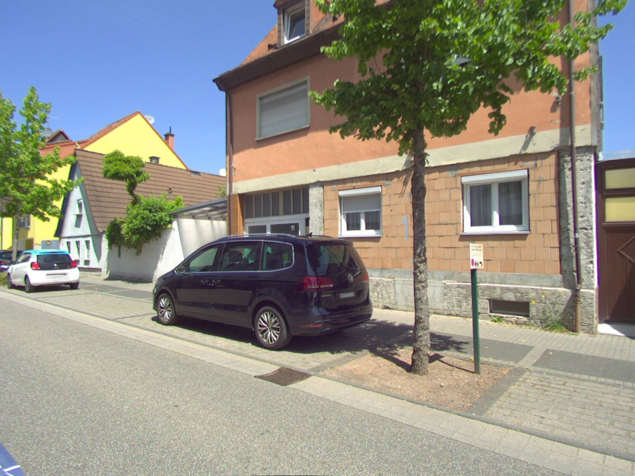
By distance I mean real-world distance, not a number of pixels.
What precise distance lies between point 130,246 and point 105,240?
338 cm

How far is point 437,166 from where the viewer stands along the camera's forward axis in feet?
29.2

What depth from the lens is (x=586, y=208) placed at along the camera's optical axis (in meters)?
7.33

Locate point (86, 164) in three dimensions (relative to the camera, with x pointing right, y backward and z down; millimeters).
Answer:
(-12827, -21203, -3991)

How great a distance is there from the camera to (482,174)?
837 cm

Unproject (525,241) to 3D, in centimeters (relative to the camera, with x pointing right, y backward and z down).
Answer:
(400, -791, 6)

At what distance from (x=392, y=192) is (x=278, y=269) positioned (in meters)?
4.72

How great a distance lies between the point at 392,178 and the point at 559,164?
3343 millimetres

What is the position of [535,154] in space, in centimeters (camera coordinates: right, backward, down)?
(416, -785, -155)

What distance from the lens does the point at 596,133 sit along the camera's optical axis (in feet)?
23.7

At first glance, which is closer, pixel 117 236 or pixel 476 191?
pixel 476 191

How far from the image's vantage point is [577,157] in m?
7.37

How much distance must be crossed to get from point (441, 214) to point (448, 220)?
8.3 inches

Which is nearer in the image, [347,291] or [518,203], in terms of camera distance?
[347,291]

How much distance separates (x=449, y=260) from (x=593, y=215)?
8.64 ft

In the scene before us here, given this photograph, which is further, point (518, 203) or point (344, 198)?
point (344, 198)

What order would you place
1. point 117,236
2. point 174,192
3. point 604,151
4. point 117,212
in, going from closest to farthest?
1. point 604,151
2. point 117,236
3. point 117,212
4. point 174,192

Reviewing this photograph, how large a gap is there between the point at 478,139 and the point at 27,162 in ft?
56.6

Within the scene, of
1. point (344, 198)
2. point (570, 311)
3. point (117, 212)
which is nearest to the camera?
point (570, 311)

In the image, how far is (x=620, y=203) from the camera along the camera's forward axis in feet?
25.7

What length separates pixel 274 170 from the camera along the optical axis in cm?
1183

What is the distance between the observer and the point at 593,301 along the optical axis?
7.19 m

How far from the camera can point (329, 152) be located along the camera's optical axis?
419 inches
